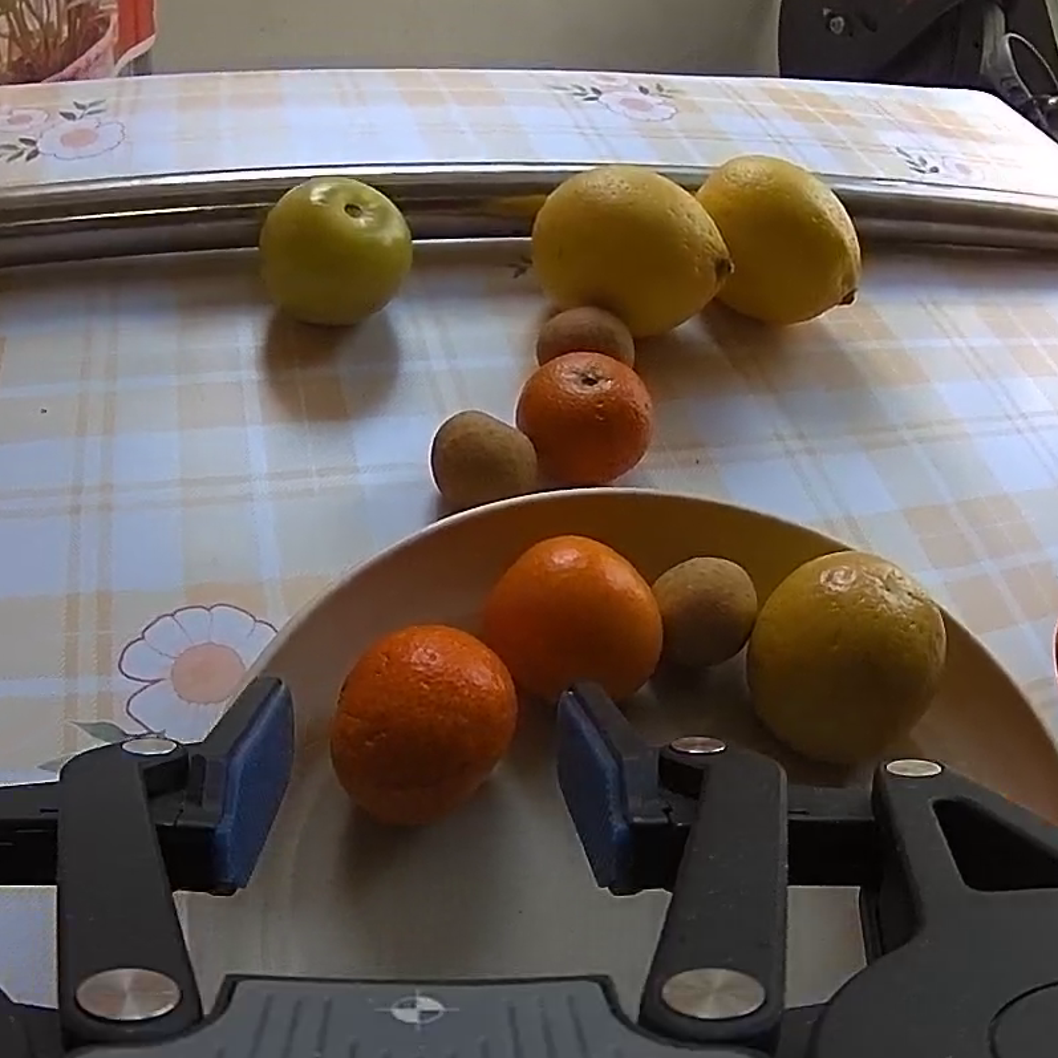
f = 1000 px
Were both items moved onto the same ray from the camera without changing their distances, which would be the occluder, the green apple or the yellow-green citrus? the yellow-green citrus
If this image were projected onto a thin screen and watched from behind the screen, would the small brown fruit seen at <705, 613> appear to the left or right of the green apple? left
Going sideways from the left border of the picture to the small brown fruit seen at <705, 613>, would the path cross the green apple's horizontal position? yes
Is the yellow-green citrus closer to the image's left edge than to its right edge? no
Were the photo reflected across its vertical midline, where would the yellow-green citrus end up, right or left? left
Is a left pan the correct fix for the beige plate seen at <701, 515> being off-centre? no
